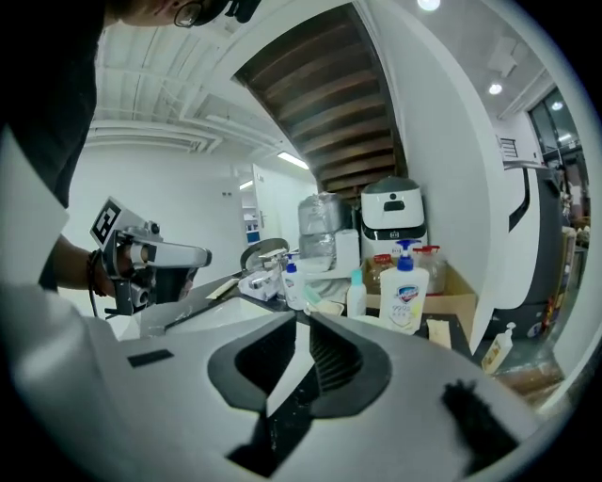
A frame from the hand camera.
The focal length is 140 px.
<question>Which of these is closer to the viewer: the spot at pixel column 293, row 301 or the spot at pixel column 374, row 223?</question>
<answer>spot at pixel column 293, row 301</answer>
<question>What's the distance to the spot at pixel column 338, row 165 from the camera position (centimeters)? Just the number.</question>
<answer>201</answer>
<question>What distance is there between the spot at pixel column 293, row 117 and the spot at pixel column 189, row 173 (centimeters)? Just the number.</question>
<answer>171</answer>
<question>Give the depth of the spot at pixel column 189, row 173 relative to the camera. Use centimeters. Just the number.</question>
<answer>170</answer>
